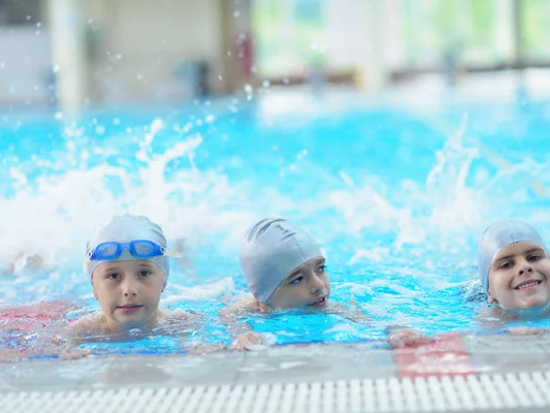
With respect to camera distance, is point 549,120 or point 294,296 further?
point 549,120

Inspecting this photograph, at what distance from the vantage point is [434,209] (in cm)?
730

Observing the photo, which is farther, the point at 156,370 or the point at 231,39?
the point at 231,39

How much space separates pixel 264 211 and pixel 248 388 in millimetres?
4810

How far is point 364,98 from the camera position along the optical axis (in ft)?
60.5

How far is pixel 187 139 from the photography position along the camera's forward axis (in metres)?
11.8

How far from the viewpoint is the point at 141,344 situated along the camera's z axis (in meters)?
3.77

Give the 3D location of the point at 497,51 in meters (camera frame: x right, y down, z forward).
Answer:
(7.95, -5.54, 32.49)

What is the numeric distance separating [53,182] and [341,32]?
20.4 metres

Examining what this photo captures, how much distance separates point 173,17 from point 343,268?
19.1 m

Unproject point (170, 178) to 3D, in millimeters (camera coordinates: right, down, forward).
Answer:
(-969, -264, 8458)

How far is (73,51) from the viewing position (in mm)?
19769

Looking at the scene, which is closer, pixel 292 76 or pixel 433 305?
pixel 433 305

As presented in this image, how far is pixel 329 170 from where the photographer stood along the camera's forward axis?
30.8 ft

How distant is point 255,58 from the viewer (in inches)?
1096

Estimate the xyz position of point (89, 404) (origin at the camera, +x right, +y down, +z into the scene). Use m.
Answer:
(-0.58, 0.62, 2.84)

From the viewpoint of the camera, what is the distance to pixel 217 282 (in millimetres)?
5440

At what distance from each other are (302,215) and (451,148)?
120 inches

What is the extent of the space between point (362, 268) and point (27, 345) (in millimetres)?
2432

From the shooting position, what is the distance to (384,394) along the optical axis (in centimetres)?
279

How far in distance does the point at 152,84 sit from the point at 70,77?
148 inches

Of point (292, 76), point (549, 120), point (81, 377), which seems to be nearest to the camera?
point (81, 377)

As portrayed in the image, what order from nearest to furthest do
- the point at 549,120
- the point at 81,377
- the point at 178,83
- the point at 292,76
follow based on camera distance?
the point at 81,377 → the point at 549,120 → the point at 178,83 → the point at 292,76
